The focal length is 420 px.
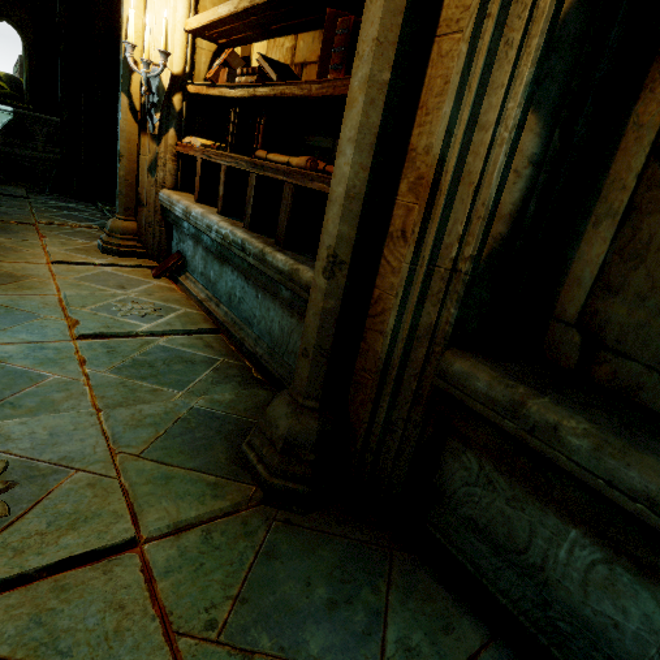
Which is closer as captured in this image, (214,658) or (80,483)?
(214,658)

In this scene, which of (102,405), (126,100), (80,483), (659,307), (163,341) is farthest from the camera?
(126,100)

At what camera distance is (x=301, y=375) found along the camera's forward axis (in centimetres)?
185

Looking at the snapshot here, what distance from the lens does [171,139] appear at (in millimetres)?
4501

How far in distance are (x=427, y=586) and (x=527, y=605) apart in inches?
14.5

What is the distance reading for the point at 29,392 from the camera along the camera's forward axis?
2.28 metres

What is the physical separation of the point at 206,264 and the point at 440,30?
122 inches

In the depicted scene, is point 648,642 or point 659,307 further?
point 659,307

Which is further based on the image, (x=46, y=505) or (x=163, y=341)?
(x=163, y=341)

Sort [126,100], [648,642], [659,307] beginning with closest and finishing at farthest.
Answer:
1. [648,642]
2. [659,307]
3. [126,100]

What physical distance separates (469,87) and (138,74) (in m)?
4.24

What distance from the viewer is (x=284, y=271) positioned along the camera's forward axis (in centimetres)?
258

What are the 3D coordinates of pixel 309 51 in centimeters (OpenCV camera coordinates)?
(-14, -214, 325)

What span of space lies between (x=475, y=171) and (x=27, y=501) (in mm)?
1998

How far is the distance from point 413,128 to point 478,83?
10.6 inches

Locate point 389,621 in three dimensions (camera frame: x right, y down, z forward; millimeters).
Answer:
(213, 1011, 1419)

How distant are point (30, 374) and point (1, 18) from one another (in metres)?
41.1

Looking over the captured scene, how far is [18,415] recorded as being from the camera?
6.88ft

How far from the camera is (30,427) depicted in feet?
6.48

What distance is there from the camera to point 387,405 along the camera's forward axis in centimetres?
174

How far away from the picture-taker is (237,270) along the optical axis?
3.27m

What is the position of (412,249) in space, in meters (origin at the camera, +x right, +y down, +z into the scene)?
(0.31, -0.30, 1.52)

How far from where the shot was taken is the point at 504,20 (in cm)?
129
